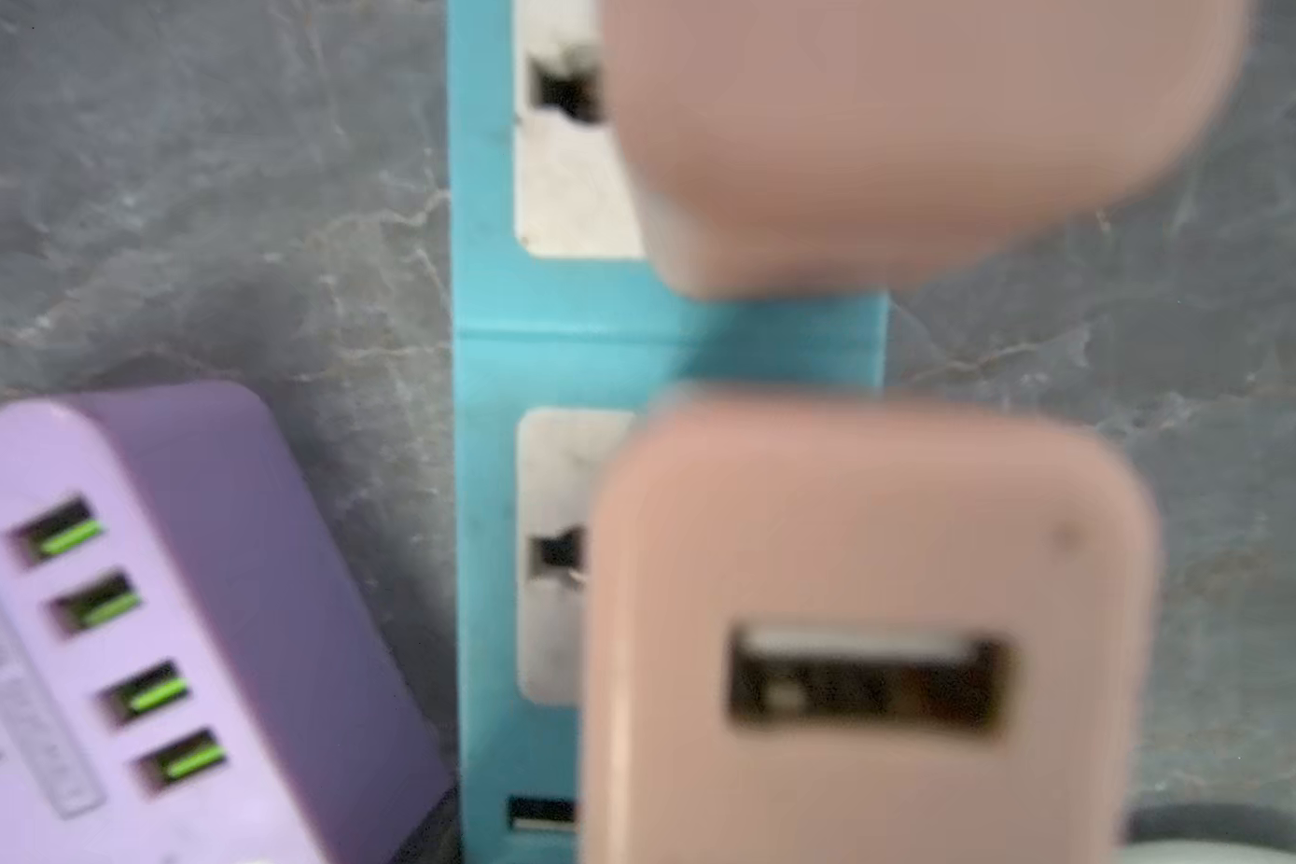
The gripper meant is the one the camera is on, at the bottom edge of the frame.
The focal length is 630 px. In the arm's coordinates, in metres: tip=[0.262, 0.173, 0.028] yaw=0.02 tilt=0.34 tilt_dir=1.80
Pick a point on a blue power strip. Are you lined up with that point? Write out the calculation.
Blue power strip: pixel (569, 333)
Going straight down, the gripper lands at: (656, 755)
Gap right in the image ≈ -0.008 m
Gap up in the image ≈ 0.066 m
Image right, in the arm's axes = (cos(yaw), sin(yaw)) = (cos(0.02), sin(0.02)) = (1.000, 0.020)
Image up, in the arm's axes = (-sin(yaw), cos(yaw)) = (-0.020, 1.000)
Move = gap right × image right + gap up × image up = -0.008 × (1.000, 0.020) + 0.066 × (-0.020, 1.000) = (-0.009, 0.066) m
Target = tip + move = (0.262, 0.173) + (-0.009, 0.066) = (0.253, 0.239) m
Distance to move = √((-0.009)² + 0.066²) = 0.067 m
Lined up (within 0.02 m)? 0.067 ≥ 0.02, so no
